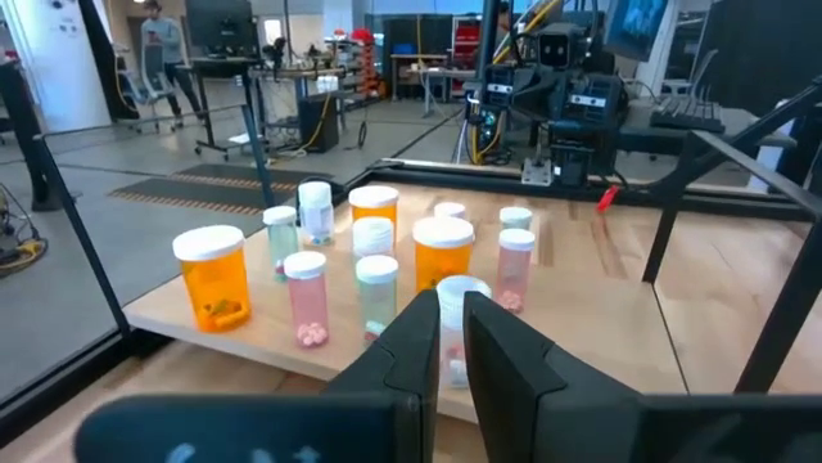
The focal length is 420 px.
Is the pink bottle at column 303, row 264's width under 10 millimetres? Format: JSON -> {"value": false}
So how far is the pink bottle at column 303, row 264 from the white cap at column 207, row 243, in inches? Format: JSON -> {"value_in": 2.9}
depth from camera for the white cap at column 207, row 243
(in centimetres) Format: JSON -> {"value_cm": 31.0}
